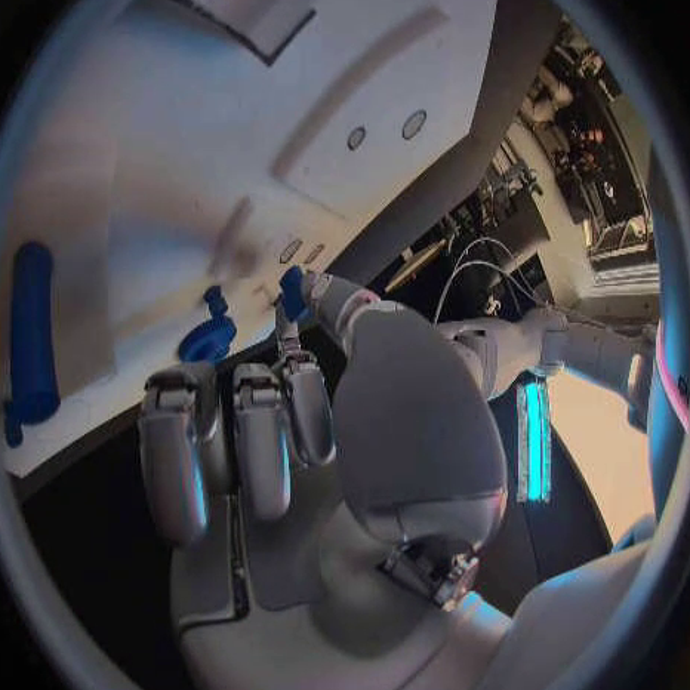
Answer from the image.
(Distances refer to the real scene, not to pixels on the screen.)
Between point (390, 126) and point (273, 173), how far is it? The distance from point (273, 173) to point (390, 126) is 3.0 inches.
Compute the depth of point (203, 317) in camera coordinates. In this image, the depth of point (203, 317) is roughly 5.6 inches.
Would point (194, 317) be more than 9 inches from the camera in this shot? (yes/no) No
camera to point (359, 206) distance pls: The distance from the camera to point (359, 206) is 6.5 inches.
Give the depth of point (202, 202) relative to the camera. The estimated depth of point (202, 202) from the camera is 2.6 inches.
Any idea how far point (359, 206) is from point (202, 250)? The straight-line distance between point (359, 206) and point (202, 250) is 5.2 inches.
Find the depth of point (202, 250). Seen from the camera, point (202, 250) lies at a depth of 3.5 inches.
